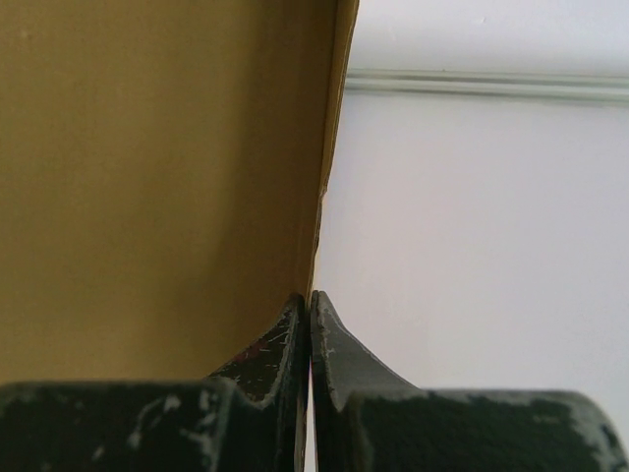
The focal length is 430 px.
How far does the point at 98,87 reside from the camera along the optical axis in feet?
0.525

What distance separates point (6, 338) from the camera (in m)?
0.170

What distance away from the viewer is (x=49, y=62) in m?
0.157

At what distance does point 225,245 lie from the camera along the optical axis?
169 mm

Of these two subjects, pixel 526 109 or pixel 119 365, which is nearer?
pixel 119 365

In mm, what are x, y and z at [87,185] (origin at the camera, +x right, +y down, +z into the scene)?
(-88, -20, 165)

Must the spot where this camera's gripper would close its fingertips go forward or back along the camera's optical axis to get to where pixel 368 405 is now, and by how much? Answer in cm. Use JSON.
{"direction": "back", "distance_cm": 11.6}

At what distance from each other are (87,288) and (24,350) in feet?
0.123

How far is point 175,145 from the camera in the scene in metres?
0.164

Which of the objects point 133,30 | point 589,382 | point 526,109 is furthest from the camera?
point 526,109

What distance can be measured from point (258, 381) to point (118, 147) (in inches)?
4.96

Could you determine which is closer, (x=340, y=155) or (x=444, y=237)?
(x=444, y=237)

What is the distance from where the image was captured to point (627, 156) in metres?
0.574

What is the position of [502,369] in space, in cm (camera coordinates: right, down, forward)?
(23.2, 16.4, 51.7)

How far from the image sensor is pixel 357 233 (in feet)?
2.073

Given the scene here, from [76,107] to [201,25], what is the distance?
0.186 ft

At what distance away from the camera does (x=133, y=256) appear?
16.8 cm

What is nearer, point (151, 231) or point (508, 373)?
point (151, 231)

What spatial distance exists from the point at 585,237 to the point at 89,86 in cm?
59.1

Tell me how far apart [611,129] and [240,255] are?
641mm

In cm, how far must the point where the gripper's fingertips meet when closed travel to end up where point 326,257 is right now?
48.1

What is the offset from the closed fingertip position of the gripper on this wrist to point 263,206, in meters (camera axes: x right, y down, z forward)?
(-0.018, -0.033, 0.019)

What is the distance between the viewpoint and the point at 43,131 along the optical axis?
16.0cm

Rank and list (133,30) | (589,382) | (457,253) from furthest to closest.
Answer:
(457,253) > (589,382) > (133,30)

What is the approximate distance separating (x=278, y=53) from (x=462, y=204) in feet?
1.647

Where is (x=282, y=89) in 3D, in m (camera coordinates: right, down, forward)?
(-0.012, -0.056, 0.164)

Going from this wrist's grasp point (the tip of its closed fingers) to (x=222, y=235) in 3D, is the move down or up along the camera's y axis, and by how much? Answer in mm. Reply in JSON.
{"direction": "up", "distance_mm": 22}
